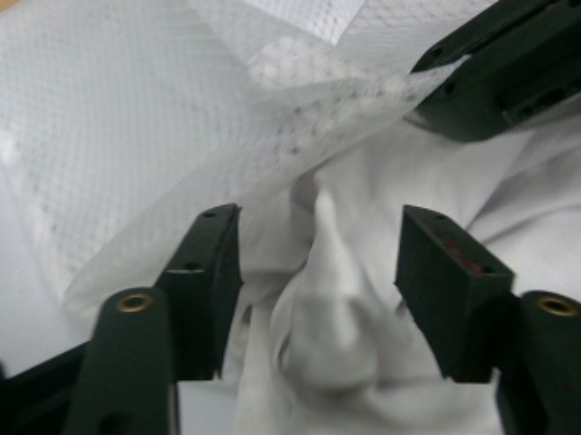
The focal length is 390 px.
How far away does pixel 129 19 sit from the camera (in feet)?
0.876

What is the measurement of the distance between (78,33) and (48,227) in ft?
0.468

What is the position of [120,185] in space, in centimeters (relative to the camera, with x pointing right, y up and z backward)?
(-9.3, 1.7, -21.3)

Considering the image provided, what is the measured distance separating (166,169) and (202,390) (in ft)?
0.383

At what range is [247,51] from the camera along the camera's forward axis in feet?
0.830

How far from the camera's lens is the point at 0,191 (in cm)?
21.4

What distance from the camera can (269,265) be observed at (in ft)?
0.589

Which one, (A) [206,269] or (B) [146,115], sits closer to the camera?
(A) [206,269]

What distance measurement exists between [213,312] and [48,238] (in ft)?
0.563

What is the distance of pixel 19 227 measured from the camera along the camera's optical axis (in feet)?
0.673

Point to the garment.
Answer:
(333, 307)

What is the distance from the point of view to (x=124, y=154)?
0.726 feet

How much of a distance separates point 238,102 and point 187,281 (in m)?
0.185

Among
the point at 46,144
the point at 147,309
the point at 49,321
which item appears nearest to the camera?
the point at 147,309

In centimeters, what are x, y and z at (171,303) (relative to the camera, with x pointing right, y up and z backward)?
(-2.1, -1.6, -7.0)

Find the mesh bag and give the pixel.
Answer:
(122, 116)

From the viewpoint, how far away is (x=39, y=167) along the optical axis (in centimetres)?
21.8

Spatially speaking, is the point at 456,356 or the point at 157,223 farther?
the point at 157,223

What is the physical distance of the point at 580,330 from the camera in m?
0.060
